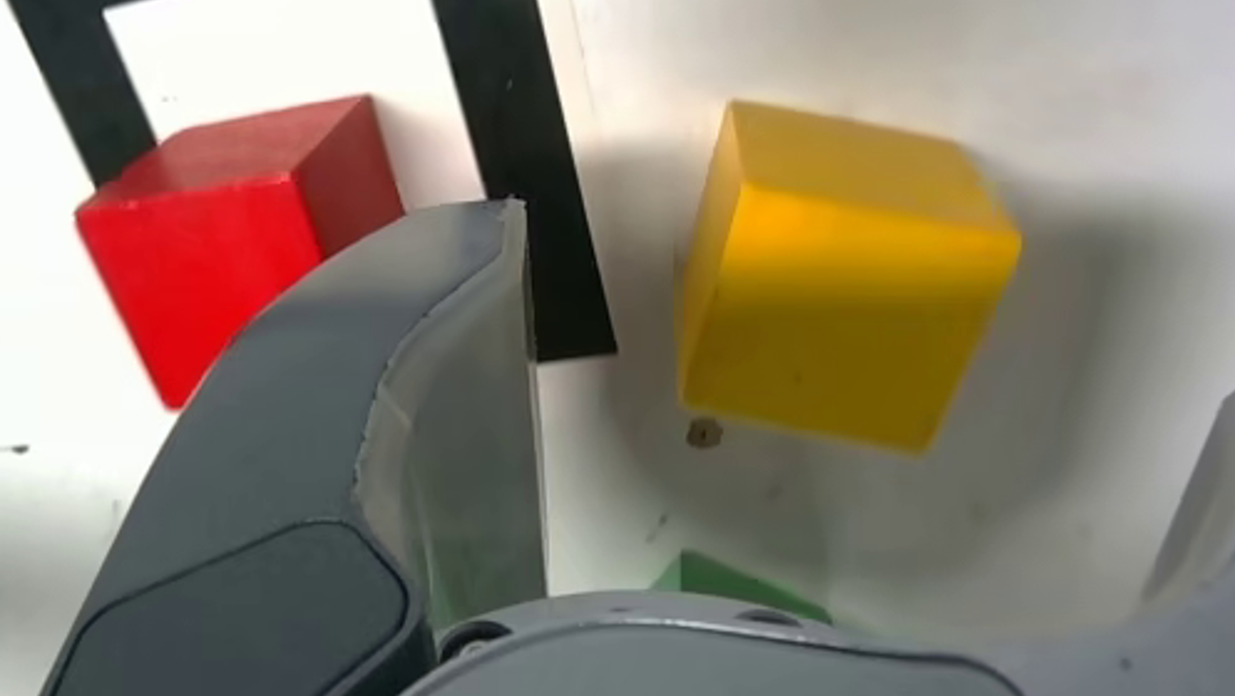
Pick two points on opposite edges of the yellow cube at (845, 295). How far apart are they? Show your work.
Real size ≈ 5.3 cm
Opposite edges: (818, 435), (879, 128)
Apparent size = √((879 − 818)² + (435 − 128)²) = 313 px
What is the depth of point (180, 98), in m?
0.19
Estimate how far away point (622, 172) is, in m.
0.18
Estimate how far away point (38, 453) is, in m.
0.24
